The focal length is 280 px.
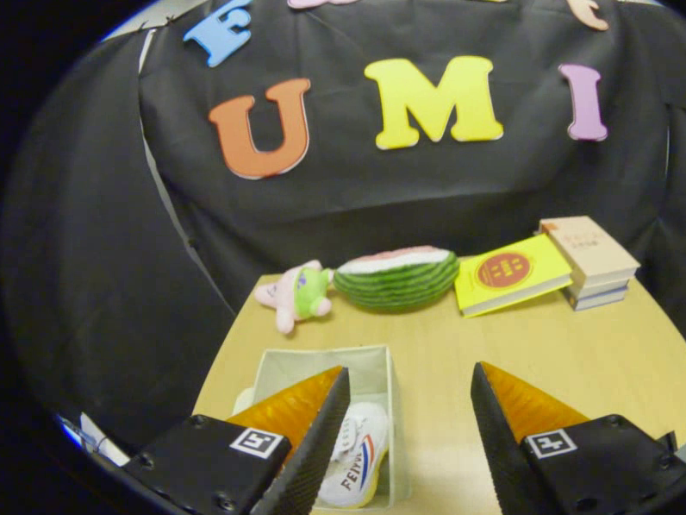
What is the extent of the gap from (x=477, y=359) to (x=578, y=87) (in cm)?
94.9

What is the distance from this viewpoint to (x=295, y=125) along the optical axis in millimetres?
686

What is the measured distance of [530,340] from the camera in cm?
46.0

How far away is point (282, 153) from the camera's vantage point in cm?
73.2

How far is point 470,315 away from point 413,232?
34.9 centimetres

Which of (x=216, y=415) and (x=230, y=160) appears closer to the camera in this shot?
(x=216, y=415)

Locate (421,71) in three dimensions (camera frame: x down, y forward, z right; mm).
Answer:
(-572, 554, 166)

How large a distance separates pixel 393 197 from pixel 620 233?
3.041 feet

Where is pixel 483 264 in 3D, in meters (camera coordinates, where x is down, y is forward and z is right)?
(0.020, 0.634, 0.348)

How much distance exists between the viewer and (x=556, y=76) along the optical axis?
450 mm

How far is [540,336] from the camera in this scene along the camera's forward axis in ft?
1.507

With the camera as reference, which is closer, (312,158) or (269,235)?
(312,158)

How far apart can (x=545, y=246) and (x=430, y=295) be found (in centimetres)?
33.5

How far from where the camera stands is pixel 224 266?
96.7 cm

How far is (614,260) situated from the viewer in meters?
0.407

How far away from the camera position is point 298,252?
35.43 inches

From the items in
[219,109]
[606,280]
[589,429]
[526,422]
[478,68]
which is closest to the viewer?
[589,429]

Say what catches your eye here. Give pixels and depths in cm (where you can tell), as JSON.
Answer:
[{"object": "wooden table", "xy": [585, 361], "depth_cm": 35.4}, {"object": "white shoe", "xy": [359, 455]}, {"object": "yellow book", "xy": [512, 273], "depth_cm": 55.5}, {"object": "watermelon-slice cushion", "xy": [397, 277], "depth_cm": 57.3}, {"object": "pale open storage box", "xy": [370, 361], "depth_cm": 36.8}]
